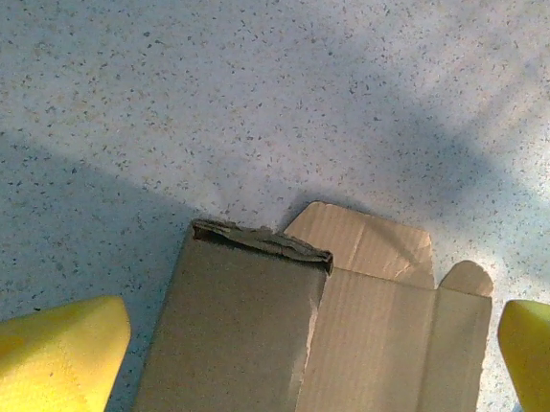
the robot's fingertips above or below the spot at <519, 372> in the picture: Above.
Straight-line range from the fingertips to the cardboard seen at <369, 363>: 24.3 centimeters.
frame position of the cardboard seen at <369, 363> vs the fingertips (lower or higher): Lower.
